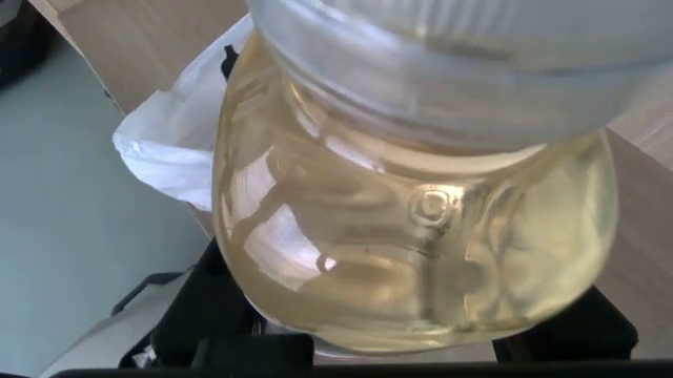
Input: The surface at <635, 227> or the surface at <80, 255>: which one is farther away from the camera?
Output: It would be the surface at <80, 255>.
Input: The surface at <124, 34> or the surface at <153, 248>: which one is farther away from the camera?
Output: It would be the surface at <153, 248>.
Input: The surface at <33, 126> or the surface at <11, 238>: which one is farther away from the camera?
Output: It would be the surface at <33, 126>.
